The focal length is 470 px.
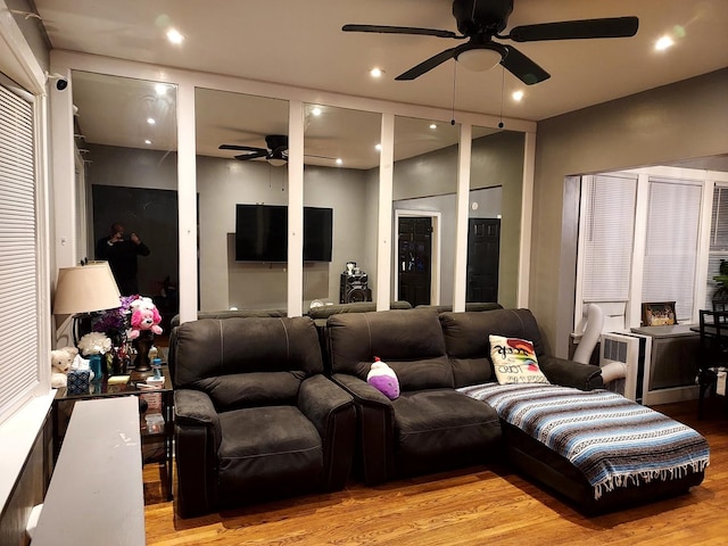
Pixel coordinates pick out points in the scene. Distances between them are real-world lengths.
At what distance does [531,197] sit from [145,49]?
348 centimetres

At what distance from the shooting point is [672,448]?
2.79 m

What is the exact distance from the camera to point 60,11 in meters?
2.48

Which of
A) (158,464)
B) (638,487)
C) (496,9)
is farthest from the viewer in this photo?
(158,464)

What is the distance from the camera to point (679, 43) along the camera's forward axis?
2.70 meters

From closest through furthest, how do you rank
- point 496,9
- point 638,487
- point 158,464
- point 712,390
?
point 496,9 → point 638,487 → point 158,464 → point 712,390

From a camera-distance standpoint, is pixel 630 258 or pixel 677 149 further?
pixel 630 258

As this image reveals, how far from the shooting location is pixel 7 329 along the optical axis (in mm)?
2061

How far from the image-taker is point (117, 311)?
3.04m

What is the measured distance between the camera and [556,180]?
434cm

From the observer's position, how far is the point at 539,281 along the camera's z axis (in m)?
4.52

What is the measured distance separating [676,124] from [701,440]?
6.97 ft

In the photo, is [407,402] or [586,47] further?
[407,402]

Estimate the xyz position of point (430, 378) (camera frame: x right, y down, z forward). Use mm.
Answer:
(511, 808, 3646)

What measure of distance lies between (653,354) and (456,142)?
278cm

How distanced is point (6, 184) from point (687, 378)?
18.8 ft

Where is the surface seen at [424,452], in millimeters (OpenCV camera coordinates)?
(387, 1138, 3016)

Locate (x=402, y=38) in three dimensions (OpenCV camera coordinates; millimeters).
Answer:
(215, -1324, 2676)

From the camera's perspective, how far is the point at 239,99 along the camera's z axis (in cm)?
351

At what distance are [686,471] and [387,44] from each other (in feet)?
10.1

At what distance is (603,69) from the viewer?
3.14 metres

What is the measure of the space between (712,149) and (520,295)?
6.45 ft

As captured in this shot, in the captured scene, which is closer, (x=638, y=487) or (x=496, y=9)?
(x=496, y=9)
